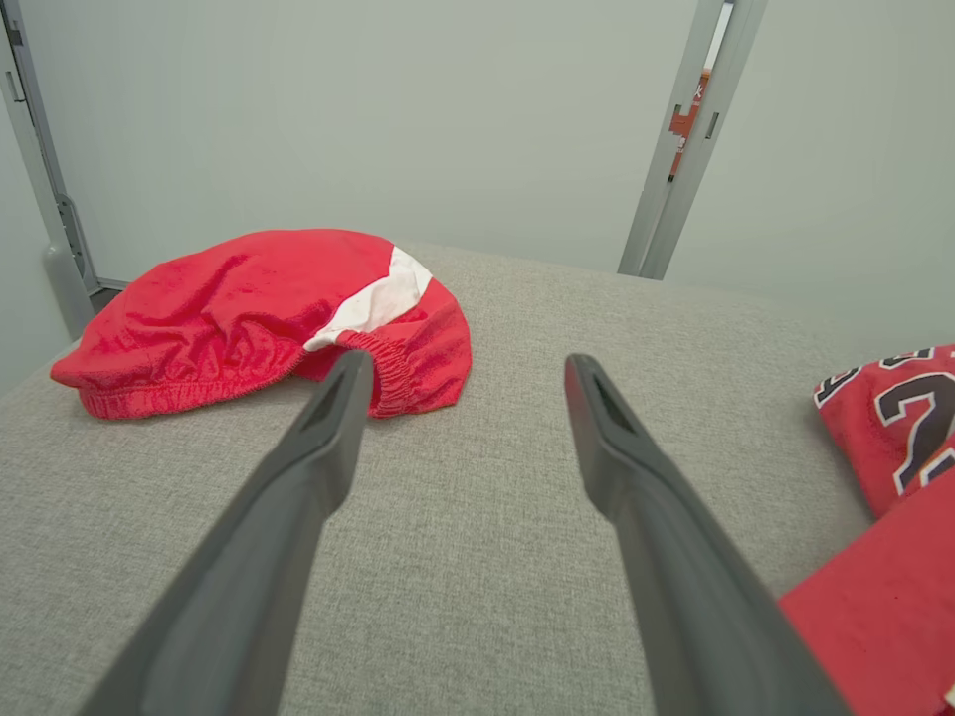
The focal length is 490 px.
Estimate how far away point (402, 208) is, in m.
0.764
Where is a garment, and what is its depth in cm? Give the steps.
Position in the image: (242, 316)
Opposite edges: (89, 324), (465, 322)
Span in pixels = √((465 − 89)² + (324 − 322)²) = 376 px
Physical span ≈ 21.7 cm
Distance from the camera = focal length × physical span ÷ span in pixels = 490 × 21.7 ÷ 376 = 28.3 cm
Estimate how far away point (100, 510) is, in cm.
20.7
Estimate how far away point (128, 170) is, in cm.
78.2
